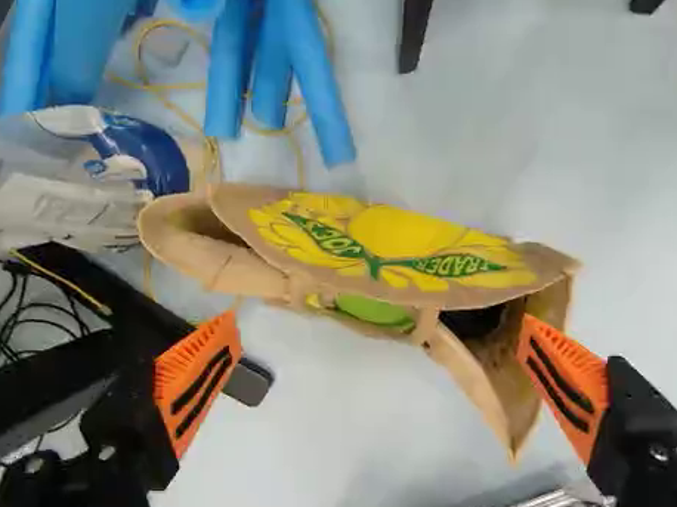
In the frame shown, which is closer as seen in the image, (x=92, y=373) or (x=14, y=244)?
(x=92, y=373)

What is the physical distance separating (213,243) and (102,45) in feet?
0.906

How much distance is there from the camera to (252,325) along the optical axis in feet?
2.331

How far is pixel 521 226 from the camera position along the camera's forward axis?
622 mm

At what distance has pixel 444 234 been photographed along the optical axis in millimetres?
500

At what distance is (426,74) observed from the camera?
2.066ft

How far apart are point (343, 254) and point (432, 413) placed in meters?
0.416

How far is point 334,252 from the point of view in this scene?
1.470ft

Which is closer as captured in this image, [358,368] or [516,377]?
[516,377]

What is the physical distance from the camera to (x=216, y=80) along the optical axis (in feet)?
2.059

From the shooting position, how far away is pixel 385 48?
637 millimetres

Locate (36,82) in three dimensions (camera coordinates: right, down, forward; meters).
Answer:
(-0.442, -0.252, 0.561)

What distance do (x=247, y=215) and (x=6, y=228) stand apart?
0.332m

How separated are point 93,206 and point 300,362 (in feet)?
1.377

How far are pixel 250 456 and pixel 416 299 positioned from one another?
1.865 feet

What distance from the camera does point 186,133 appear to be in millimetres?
696

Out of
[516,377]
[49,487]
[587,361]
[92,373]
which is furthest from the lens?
[92,373]

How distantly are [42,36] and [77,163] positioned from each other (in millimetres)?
202

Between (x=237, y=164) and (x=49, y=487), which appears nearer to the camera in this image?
(x=49, y=487)

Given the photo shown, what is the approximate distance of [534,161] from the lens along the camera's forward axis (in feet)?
2.005

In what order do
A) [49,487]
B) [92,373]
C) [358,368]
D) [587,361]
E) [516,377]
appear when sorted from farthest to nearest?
[358,368] > [92,373] > [516,377] > [587,361] > [49,487]

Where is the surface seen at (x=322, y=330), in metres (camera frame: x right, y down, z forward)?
(-0.029, 0.147, 0.690)

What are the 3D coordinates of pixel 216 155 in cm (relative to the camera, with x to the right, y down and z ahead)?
(-22.7, -18.3, 69.4)
